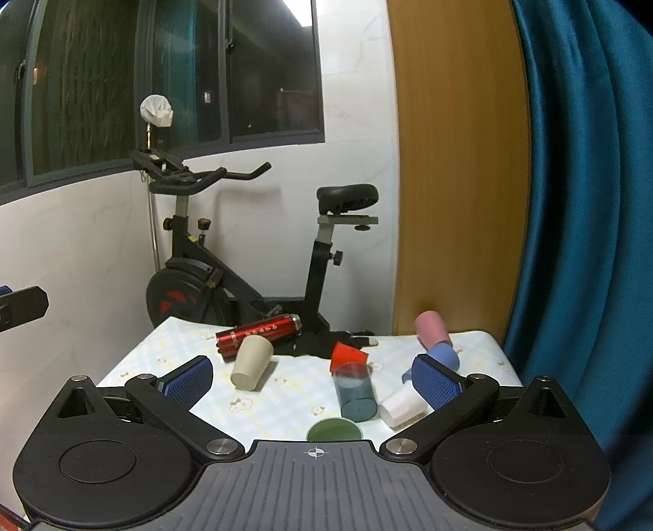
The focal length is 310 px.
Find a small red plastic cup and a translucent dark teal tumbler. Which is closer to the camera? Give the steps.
Small red plastic cup: at (349, 355), depth ≈ 56.4 cm
Translucent dark teal tumbler: at (355, 392), depth ≈ 46.0 cm
Comparison: 46.0 < 56.4
Closer to the camera: translucent dark teal tumbler
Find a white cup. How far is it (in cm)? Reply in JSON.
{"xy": [402, 404], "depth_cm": 43.7}
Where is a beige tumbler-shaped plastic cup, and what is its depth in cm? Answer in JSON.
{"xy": [251, 362], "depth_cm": 56.1}
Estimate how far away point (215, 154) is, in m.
1.24
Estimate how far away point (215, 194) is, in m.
1.31
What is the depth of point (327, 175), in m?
1.18
